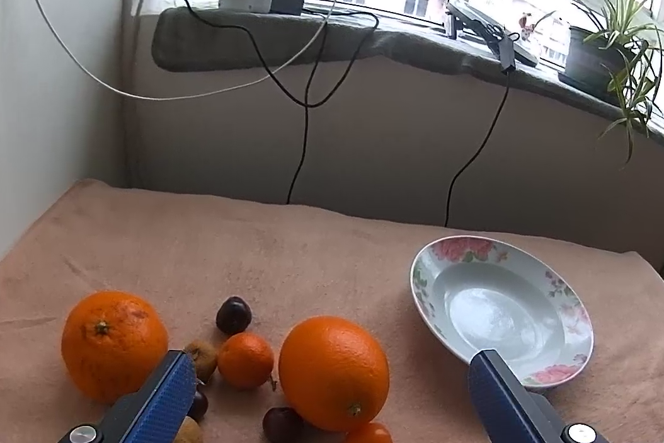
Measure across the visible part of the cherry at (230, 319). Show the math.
Real size ≈ 2.9 cm
Opposite edges: (219, 331), (247, 303)
Apparent size = √((247 − 219)² + (331 − 303)²) = 40 px
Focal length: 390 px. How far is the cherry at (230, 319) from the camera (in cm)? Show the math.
Distance from the camera = focal length × real size / apparent size = 390 × 2.9 / 40 = 28.3 cm
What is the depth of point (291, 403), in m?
0.209
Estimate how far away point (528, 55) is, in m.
0.694
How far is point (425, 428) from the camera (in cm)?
23.4
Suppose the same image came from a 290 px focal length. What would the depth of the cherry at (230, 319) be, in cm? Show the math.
Distance from the camera = focal length × real size / apparent size = 290 × 2.9 / 40 = 21.0 cm
